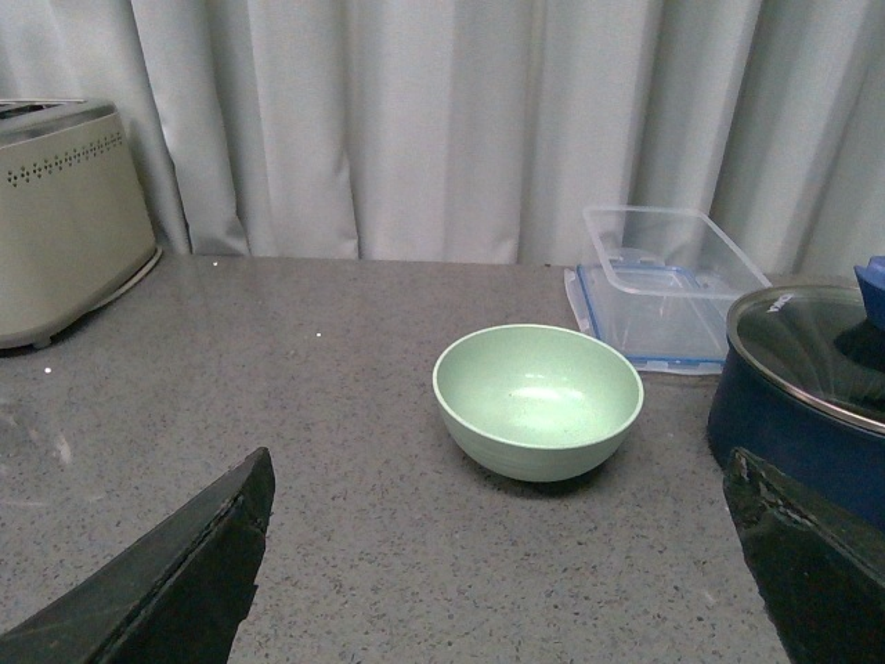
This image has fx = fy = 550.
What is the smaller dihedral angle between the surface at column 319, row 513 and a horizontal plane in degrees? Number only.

0

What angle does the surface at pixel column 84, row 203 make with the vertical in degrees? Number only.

0

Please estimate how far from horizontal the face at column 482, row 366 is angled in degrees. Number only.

68

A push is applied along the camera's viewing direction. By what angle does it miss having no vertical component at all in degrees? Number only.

30

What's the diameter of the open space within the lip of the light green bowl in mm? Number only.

130

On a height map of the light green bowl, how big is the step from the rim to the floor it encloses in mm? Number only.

53

